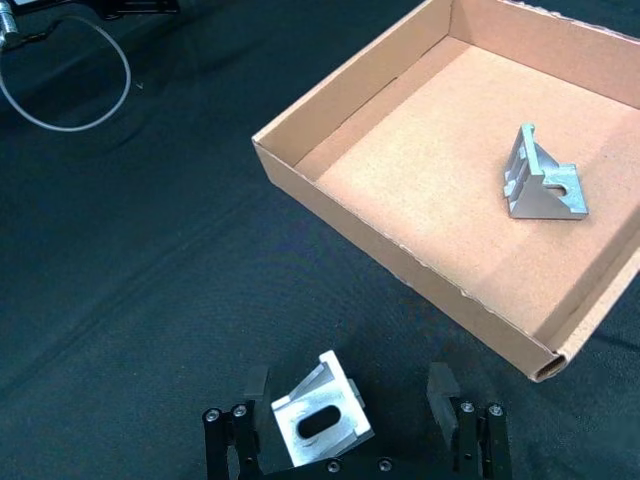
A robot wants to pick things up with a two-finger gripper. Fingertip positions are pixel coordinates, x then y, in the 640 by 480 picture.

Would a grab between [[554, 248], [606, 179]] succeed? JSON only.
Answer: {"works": false, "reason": "slips"}

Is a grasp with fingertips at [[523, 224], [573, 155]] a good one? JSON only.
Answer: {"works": true}

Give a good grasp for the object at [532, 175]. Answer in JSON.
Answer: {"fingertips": [[515, 238], [553, 132]]}

